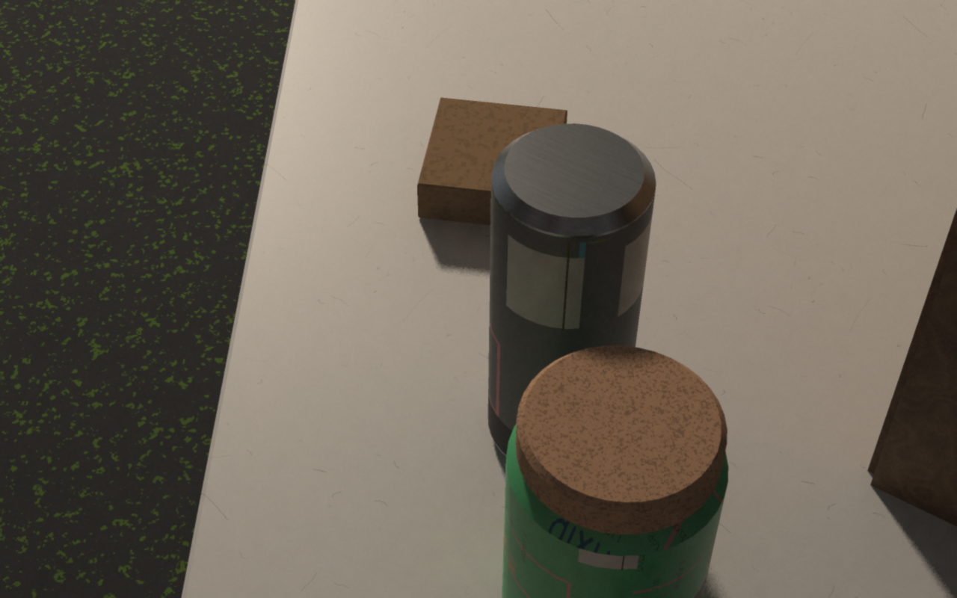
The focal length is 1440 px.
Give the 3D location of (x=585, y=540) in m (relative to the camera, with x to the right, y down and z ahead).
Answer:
(0.031, 0.069, 0.415)

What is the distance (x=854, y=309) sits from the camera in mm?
604

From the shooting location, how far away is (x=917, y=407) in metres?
0.503

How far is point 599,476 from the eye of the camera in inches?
16.05

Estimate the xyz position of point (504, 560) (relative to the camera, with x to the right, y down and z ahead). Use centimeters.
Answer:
(0.8, 8.5, 46.9)

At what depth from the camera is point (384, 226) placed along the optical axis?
2.089 ft

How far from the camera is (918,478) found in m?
0.526

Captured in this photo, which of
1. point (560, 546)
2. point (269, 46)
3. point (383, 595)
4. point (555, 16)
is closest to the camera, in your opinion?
point (560, 546)

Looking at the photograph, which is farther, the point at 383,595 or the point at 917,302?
the point at 917,302

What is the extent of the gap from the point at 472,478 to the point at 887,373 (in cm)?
17.5

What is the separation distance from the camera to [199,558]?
0.520 meters

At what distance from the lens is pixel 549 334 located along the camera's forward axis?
483 mm

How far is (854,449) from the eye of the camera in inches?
21.82

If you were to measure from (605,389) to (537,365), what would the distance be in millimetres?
70

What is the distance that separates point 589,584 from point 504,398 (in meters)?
0.110

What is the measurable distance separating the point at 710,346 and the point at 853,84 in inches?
7.52

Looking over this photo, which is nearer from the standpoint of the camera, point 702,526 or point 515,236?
point 702,526
